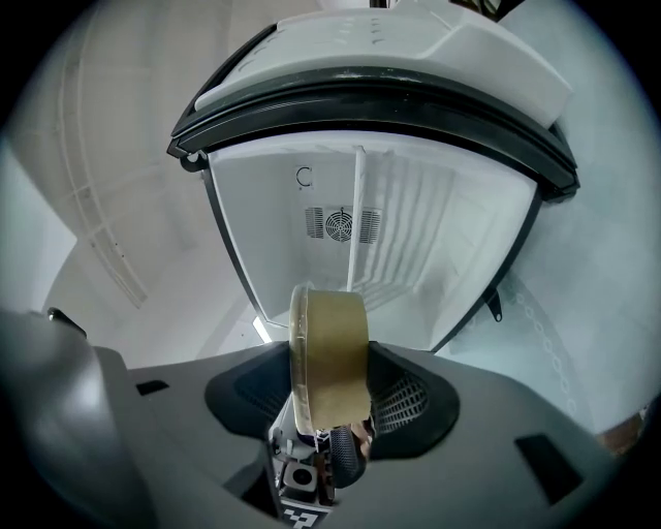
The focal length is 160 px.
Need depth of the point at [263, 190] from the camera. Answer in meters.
0.27 meters

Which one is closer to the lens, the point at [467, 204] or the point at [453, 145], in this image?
the point at [453, 145]

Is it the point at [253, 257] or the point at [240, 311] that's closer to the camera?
the point at [253, 257]

